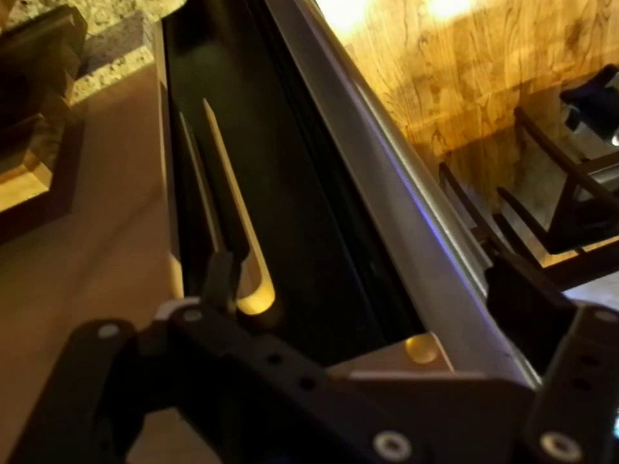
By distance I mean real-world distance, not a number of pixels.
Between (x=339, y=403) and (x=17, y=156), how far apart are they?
1.029 ft

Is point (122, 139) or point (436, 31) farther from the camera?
point (436, 31)

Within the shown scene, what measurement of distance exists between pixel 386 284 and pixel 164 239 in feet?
0.508

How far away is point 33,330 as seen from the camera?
0.314 meters

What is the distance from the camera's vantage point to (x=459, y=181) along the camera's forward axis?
2.403 meters

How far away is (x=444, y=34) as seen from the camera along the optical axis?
1836mm

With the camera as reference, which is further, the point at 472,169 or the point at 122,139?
the point at 472,169

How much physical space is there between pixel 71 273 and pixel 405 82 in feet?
5.962

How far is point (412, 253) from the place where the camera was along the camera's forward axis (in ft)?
0.892

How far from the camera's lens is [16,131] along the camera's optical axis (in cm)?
32.8

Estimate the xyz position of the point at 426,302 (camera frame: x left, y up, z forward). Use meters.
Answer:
(-0.060, -0.037, 0.251)

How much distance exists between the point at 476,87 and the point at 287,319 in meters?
2.034

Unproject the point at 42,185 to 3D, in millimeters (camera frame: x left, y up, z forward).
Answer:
(183, 32, 312)

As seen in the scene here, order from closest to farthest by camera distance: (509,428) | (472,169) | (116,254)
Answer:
(509,428) < (116,254) < (472,169)

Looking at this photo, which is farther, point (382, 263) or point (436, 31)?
point (436, 31)

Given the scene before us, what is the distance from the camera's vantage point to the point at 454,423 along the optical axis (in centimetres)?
8.6

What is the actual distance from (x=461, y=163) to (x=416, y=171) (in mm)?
2142

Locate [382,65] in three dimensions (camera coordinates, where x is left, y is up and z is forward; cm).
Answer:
(-27.8, 64.2, 184.5)

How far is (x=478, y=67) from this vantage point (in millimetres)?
1994

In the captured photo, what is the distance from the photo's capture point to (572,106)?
0.322m

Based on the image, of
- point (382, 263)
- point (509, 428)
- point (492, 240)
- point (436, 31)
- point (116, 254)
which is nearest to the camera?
point (509, 428)

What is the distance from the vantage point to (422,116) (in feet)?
6.851

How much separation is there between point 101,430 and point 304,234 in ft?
0.773
